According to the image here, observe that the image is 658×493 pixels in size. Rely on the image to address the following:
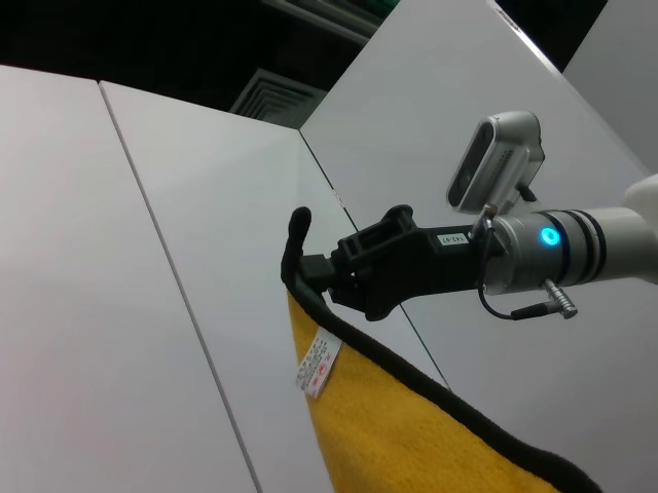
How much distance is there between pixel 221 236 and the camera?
32.42 inches

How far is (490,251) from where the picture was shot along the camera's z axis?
467mm

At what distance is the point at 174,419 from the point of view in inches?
23.86

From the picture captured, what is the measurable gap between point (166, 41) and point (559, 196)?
205.5cm

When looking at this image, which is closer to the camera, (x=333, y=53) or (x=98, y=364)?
(x=98, y=364)

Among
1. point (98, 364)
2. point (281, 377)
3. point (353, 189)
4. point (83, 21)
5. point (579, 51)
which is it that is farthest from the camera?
point (83, 21)

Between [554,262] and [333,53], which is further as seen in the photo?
[333,53]

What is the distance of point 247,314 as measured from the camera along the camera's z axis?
75.5 centimetres

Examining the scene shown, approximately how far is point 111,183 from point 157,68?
1967 millimetres

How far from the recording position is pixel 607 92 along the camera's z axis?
1.300 m

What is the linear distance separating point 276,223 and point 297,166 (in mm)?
181

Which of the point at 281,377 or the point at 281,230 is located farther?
the point at 281,230

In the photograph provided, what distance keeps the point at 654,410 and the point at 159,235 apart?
60.0 cm

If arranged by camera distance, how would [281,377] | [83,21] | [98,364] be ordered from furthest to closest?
[83,21]
[281,377]
[98,364]

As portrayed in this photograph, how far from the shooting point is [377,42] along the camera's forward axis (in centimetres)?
104.6

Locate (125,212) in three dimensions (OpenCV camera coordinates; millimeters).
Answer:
(-235, -46, 752)

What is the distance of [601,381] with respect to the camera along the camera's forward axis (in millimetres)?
742

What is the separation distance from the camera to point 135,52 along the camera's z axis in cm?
248.0

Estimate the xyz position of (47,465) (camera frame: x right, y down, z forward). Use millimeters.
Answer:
(-224, 176, 515)

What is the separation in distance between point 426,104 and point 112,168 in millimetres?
474

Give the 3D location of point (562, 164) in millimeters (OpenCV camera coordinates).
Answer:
(308, -110, 809)

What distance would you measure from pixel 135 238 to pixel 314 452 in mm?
317

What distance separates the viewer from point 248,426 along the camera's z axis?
2.124 ft
